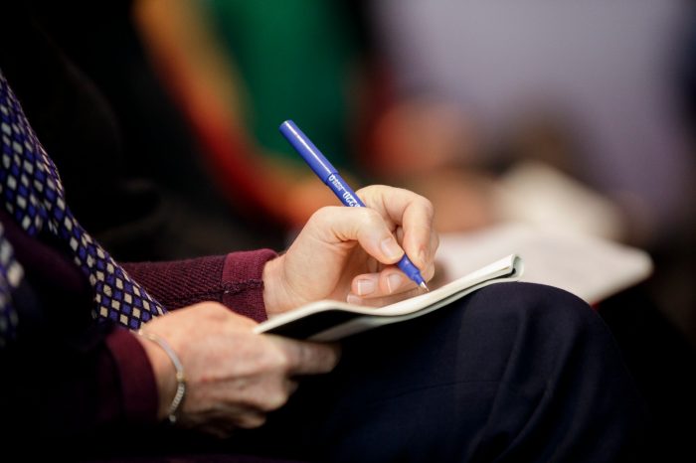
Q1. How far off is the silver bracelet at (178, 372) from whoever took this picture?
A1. Roughly 26.2 in

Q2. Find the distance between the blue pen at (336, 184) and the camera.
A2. Roughly 31.9 in

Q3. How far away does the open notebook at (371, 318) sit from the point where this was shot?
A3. Roughly 26.2 in

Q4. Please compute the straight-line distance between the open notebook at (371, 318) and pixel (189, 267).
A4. Roughly 8.1 in

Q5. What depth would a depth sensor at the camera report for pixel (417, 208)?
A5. Roughly 31.0 in

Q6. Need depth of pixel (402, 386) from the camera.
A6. Roughly 27.9 in

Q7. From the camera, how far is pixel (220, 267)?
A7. Roughly 32.0 in

